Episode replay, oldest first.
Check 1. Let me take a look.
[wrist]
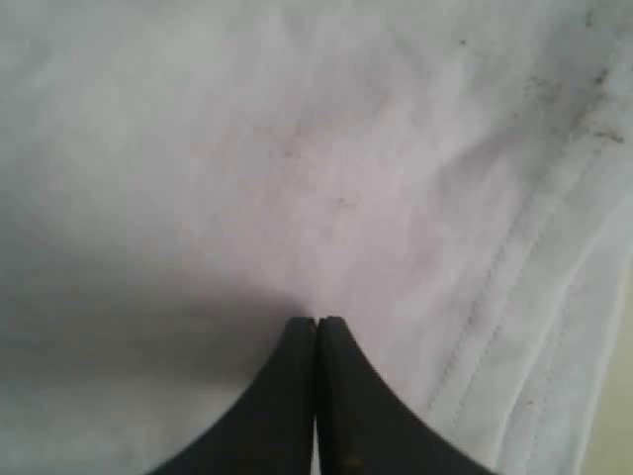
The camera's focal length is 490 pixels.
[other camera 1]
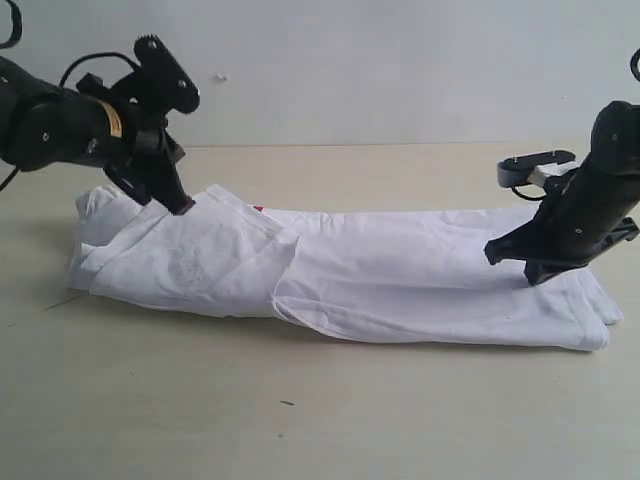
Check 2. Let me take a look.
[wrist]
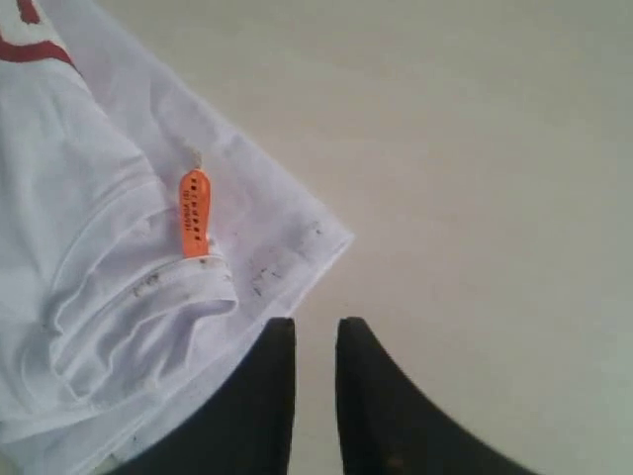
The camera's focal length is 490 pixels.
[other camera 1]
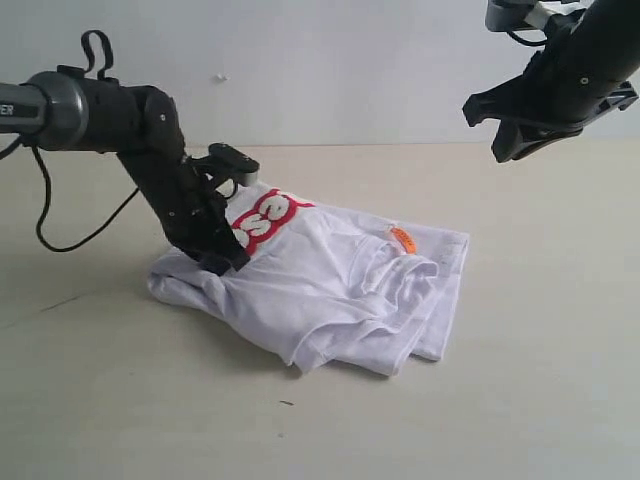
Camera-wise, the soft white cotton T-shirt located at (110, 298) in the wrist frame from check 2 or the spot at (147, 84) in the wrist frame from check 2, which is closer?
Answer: The soft white cotton T-shirt located at (110, 298) in the wrist frame from check 2.
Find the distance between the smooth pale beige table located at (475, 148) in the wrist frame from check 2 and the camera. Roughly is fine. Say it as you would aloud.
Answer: Thirty centimetres.
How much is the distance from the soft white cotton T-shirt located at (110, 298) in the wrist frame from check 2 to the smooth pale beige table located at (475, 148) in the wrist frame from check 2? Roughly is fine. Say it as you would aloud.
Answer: Twenty-three centimetres.
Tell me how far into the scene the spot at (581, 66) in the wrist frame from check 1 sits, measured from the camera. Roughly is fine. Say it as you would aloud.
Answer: Thirteen centimetres.
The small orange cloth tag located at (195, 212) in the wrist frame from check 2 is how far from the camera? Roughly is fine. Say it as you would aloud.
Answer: Twenty-nine centimetres.
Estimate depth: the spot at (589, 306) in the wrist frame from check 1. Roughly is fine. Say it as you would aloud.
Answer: Fourteen centimetres.
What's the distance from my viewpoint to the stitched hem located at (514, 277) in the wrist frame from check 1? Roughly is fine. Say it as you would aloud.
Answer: Thirteen centimetres.
